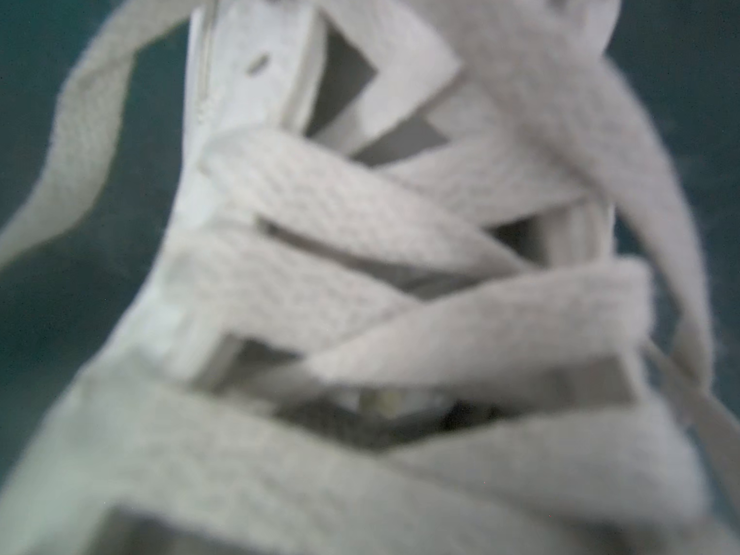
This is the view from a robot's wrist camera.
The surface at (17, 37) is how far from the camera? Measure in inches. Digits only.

4.4

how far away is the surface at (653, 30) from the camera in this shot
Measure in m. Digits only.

0.100

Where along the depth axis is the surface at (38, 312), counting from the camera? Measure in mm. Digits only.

130

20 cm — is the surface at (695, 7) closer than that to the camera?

Yes

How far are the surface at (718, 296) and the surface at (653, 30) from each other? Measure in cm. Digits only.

9.0

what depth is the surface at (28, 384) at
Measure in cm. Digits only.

13.6

